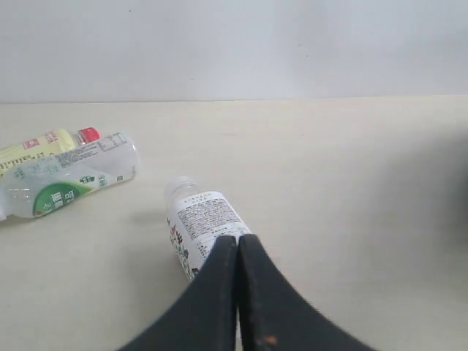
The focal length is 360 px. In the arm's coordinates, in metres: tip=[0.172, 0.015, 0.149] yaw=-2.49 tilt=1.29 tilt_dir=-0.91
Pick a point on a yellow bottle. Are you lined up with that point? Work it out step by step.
Yellow bottle: at (40, 145)
Going straight down, the gripper lands: below the picture
Offset right in the picture ≈ -0.243 m
Offset up in the picture ≈ 0.301 m
Picture right, in the arm's axes = (cos(yaw), sin(yaw)) = (cos(-2.49), sin(-2.49)) = (-0.795, -0.606)
Picture up, in the arm's axes = (-sin(yaw), cos(yaw)) = (0.606, -0.795)
Move = offset right × picture right + offset up × picture up = -0.243 × (-0.795, -0.606) + 0.301 × (0.606, -0.795) = (0.376, -0.092) m
Goal = tip + move = (0.172, 0.015) + (0.376, -0.092) = (0.548, -0.077) m
Distance to move = √(0.376² + (-0.092)²) = 0.387 m
Lined up (within 0.02 m)? 0.387 ≥ 0.02, so no
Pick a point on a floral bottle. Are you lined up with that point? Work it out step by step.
Floral bottle: at (194, 220)
Going straight down, the gripper lands: below the picture
Offset right in the picture ≈ -0.038 m
Offset up in the picture ≈ 0.146 m
Picture right, in the arm's axes = (cos(yaw), sin(yaw)) = (cos(-2.49), sin(-2.49)) = (-0.795, -0.606)
Picture up, in the arm's axes = (-sin(yaw), cos(yaw)) = (0.606, -0.795)
Move = offset right × picture right + offset up × picture up = -0.038 × (-0.795, -0.606) + 0.146 × (0.606, -0.795) = (0.119, -0.093) m
Goal = tip + move = (0.172, 0.015) + (0.119, -0.093) = (0.291, -0.078) m
Distance to move = √(0.119² + (-0.093)²) = 0.151 m
Lined up (within 0.02 m)? 0.151 ≥ 0.02, so no
